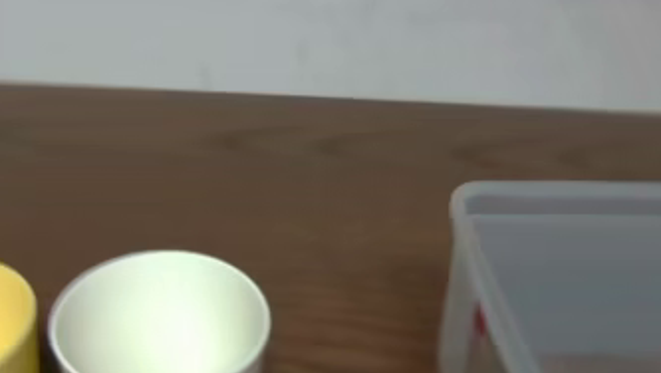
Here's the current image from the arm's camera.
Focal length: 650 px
I'm checking: the spot at pixel (84, 217) further than 30 cm from the camera? True or false?
true
I want the one farther from the camera, the spot at pixel (42, 354) or the spot at pixel (36, 231).
spot at pixel (36, 231)
Give me the range from the camera to the spot at pixel (197, 227). (in centimetres) No need to be exact.
42
